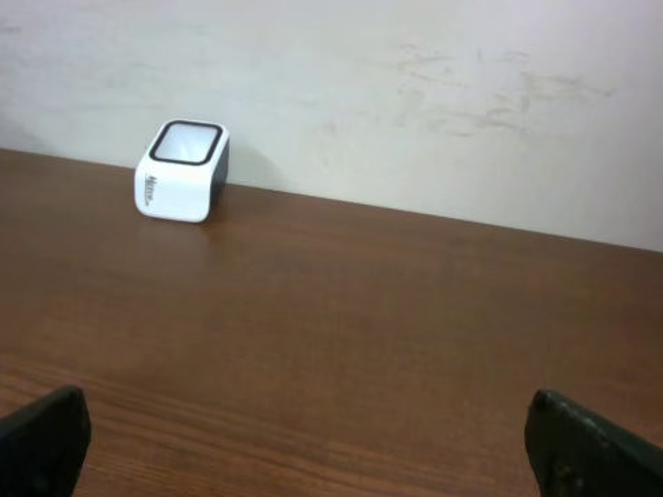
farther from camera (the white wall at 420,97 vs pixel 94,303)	the white wall at 420,97
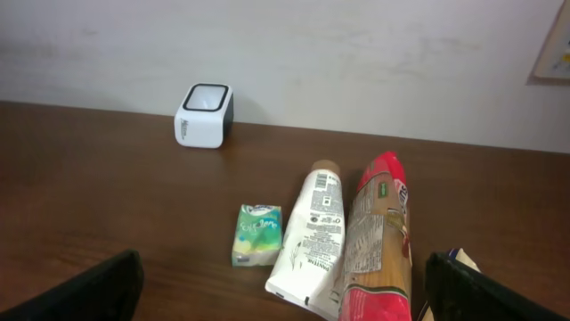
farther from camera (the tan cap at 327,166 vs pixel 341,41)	pixel 341,41
